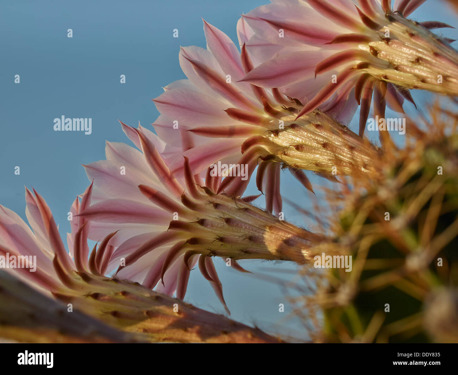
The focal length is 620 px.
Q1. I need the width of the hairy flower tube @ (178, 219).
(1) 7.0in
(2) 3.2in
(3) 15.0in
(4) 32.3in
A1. (2)

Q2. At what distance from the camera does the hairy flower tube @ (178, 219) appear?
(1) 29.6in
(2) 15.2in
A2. (2)

